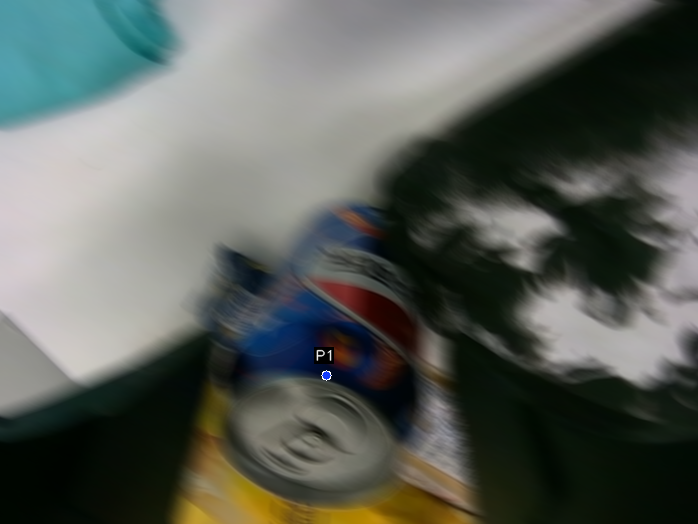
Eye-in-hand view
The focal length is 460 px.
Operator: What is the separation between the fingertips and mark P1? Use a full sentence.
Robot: From the fingertips, the distance to mark P1 comes to 32 mm.
